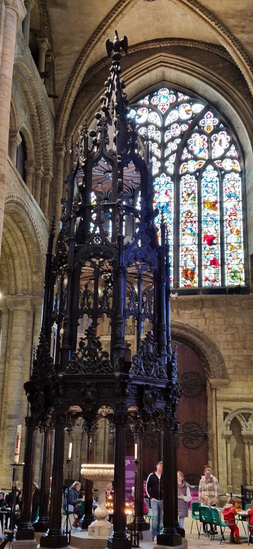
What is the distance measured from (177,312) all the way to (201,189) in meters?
5.27

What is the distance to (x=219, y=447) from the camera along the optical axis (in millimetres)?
16385

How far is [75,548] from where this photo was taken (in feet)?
23.2

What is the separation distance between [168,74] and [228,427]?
14.0m

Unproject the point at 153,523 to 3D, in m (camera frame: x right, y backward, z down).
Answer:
(0.46, -8.74, 4.29)

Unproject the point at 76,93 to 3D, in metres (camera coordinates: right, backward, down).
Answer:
(-1.90, -20.30, -6.76)

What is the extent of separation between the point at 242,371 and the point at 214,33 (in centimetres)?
1188

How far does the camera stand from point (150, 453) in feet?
58.5

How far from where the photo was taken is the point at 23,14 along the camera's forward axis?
13641mm

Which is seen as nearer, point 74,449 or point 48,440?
point 48,440

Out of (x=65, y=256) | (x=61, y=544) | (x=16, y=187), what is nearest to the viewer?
(x=61, y=544)

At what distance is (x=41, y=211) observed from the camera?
57.5ft

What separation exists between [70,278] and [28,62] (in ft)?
37.4

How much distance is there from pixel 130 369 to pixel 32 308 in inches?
408

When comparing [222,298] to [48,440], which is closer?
[48,440]

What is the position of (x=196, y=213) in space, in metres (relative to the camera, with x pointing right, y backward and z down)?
(2.64, -19.99, -2.28)

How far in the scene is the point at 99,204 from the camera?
760 centimetres

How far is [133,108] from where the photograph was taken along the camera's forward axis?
882 inches

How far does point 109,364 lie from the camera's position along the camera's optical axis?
259 inches

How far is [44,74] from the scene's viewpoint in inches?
724

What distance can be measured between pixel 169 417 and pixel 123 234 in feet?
8.74

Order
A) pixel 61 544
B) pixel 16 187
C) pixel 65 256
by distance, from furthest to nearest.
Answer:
pixel 16 187
pixel 65 256
pixel 61 544

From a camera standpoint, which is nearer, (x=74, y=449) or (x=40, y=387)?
(x=40, y=387)
